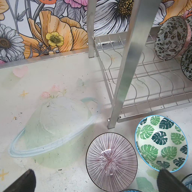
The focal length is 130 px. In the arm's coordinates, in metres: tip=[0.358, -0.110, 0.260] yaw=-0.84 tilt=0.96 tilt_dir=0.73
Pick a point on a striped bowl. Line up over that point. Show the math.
Striped bowl: pixel (111, 162)
Going straight down, the gripper lands at: (97, 178)
Offset right in the image: about 0.038 m
Offset up in the image: about 0.033 m
Image right, in the arm's axes = (cos(yaw), sin(yaw)) = (cos(-0.84), sin(-0.84)) = (0.667, -0.745)
Image up, in the arm's axes = (-sin(yaw), cos(yaw)) = (0.745, 0.667)
Move = offset right * image right + offset up * image up = 0.038 * (0.667, -0.745) + 0.033 * (0.745, 0.667) = (0.050, -0.006) m
Goal = tip + move = (0.358, -0.110) + (0.050, -0.006) = (0.408, -0.116) m
Length of the move = sqrt(0.050^2 + (-0.006)^2) = 0.050 m
Lined up to begin with (within 0.02 m)? 0.050 >= 0.02, so no
